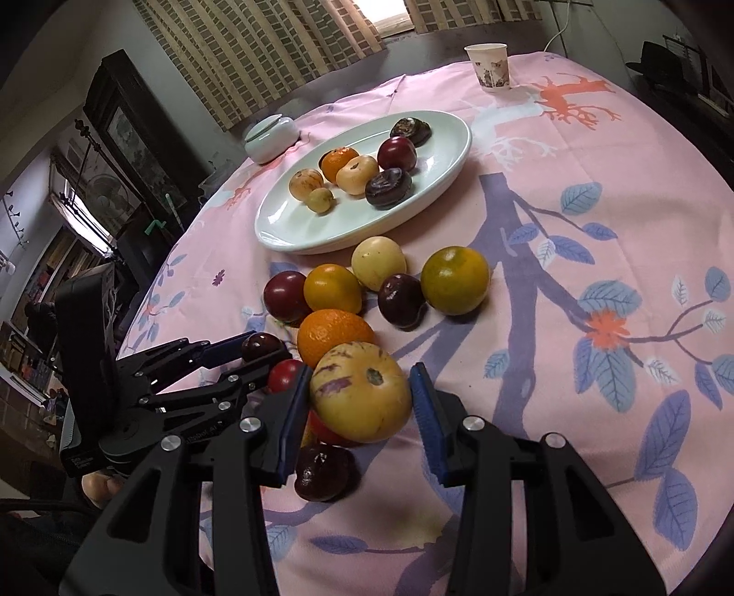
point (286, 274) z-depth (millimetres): 211
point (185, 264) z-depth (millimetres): 434
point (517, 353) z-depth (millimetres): 130
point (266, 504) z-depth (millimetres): 132
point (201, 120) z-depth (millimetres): 1186
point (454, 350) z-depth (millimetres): 149
